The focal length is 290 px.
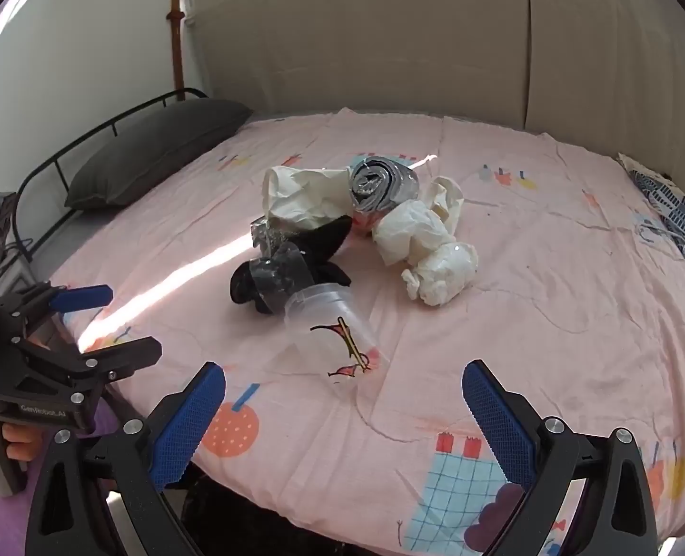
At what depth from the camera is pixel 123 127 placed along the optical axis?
69.9 centimetres

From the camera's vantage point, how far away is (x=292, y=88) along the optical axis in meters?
0.881

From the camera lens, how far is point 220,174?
563 mm

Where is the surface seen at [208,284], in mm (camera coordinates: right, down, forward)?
(-152, 7, 308)

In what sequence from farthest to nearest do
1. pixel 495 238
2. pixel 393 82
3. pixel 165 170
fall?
pixel 393 82
pixel 165 170
pixel 495 238

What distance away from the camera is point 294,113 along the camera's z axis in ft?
3.003

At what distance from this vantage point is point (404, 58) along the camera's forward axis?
0.683m

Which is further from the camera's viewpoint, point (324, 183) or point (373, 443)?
point (324, 183)

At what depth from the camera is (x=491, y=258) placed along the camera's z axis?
0.954ft

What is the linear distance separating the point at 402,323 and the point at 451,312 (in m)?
0.047

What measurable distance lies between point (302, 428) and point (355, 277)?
15.5 centimetres

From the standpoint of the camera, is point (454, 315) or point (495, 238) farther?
point (495, 238)

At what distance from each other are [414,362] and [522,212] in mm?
288

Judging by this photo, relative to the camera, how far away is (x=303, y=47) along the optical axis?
747 mm

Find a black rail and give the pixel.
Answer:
[109,123]

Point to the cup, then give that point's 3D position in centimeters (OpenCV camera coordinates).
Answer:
(334, 335), at (-0.5, 3.8, 19.2)

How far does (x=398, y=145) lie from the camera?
56.2cm

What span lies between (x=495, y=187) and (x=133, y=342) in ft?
1.607

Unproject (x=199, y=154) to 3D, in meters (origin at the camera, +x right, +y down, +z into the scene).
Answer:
(-0.398, -0.348, 0.697)
